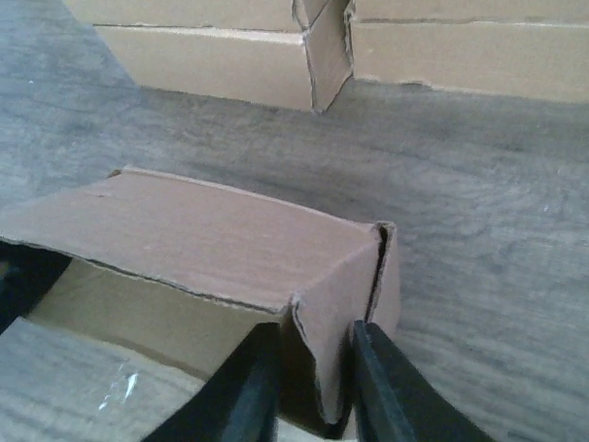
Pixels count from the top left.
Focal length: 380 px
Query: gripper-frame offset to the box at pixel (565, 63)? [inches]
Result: Right by 5.8 inches, up by 2.2 inches, forward by 6.7 inches.
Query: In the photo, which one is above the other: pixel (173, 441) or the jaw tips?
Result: The jaw tips.
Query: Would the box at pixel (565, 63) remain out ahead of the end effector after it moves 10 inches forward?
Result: No.
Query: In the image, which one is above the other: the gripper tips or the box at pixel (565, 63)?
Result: The box at pixel (565, 63).
